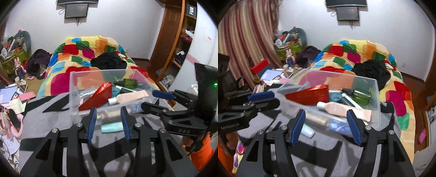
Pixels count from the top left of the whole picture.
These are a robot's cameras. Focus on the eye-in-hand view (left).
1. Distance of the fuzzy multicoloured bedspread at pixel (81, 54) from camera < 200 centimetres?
Yes
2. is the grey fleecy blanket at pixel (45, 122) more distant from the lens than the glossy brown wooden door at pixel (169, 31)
No
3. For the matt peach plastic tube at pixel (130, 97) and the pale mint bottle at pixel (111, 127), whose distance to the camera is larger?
The matt peach plastic tube
